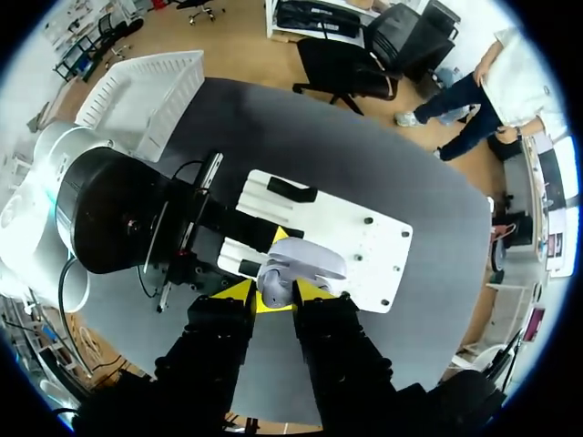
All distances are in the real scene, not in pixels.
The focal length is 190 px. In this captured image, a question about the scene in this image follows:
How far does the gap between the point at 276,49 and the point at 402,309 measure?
1.914m

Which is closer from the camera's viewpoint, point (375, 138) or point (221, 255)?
point (221, 255)

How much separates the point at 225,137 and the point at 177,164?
0.097 metres

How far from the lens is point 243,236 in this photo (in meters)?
0.129

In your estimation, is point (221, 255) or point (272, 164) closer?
point (221, 255)

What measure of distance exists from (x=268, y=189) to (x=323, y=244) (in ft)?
0.373

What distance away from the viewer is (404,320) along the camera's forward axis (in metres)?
0.269

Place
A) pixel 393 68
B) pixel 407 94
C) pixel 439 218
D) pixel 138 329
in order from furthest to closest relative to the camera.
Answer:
1. pixel 407 94
2. pixel 393 68
3. pixel 439 218
4. pixel 138 329

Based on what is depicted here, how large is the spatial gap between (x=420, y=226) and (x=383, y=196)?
0.103 metres

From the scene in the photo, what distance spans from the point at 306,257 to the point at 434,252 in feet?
1.158

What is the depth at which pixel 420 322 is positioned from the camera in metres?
0.269

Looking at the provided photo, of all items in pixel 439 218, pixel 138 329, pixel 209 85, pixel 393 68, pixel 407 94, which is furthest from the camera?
pixel 407 94

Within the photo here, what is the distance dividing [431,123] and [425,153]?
1573 mm

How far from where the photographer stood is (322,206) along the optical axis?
0.941ft

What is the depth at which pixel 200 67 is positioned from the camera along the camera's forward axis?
0.930ft

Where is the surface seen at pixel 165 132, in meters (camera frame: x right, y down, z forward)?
(-0.210, -0.146, 0.284)

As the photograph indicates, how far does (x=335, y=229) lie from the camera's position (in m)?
0.283

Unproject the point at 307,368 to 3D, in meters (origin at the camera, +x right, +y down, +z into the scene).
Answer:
(0.047, 0.274, 0.254)

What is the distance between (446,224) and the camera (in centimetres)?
29.9

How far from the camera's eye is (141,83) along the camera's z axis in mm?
321

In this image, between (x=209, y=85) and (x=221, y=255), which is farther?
(x=209, y=85)

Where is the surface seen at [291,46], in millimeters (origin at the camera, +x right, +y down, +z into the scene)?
(92, -1502, 1268)

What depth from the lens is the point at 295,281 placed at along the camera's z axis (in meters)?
0.110
